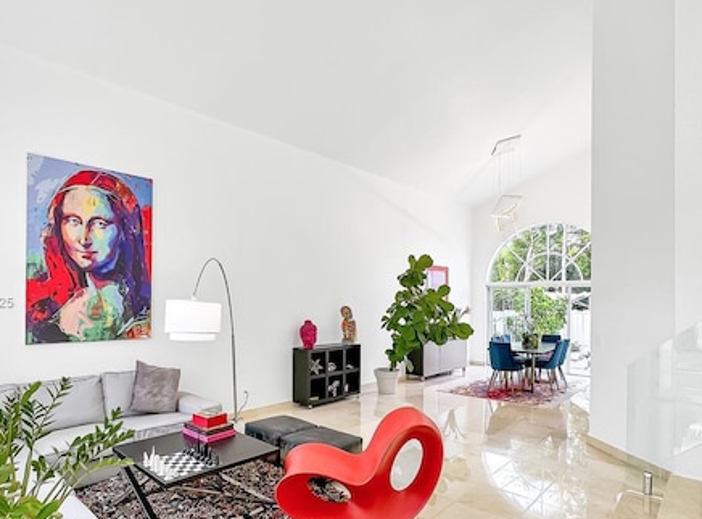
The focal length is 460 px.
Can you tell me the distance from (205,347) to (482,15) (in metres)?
4.29

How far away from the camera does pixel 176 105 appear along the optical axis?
4.83 metres

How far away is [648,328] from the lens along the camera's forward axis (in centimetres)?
396

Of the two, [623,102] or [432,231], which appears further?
[432,231]

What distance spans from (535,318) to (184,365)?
769cm

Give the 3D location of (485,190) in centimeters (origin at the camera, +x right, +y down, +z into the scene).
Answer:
(283, -141, 1023)

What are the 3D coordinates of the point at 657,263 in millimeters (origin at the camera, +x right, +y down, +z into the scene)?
(2474, 55, 3922)

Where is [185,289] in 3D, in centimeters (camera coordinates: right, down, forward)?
(-177, 33, 478)

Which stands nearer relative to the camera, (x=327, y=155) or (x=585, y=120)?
(x=327, y=155)

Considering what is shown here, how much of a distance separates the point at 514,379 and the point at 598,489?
4851 millimetres

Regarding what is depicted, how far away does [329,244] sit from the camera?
6686 mm

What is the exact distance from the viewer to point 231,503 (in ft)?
9.84

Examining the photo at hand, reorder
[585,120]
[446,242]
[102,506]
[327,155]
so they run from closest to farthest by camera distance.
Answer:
[102,506] → [327,155] → [585,120] → [446,242]

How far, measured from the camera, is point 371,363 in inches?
295

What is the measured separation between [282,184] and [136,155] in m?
1.94

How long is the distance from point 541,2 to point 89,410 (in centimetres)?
552

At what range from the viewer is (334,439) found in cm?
356

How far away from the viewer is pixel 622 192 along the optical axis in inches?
170

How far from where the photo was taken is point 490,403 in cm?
638

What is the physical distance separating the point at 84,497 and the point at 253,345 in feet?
8.63

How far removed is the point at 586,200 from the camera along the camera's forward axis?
943cm

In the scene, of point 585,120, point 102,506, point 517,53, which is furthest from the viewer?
point 585,120
